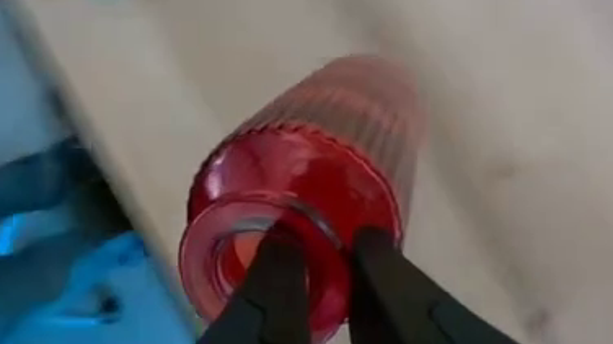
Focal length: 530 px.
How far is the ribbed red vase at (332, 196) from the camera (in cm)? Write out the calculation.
Actual size ≈ 4.5 cm
Edges: (201, 168), (407, 213)
Size in the image = sqrt((407 - 201)^2 + (213 - 168)^2) = 211 px
Depth = focal length * actual size / size in the image = 530 * 4.5 / 211 = 11.3 cm
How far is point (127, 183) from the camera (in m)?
0.378
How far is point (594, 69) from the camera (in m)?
0.310
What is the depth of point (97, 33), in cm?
36.1
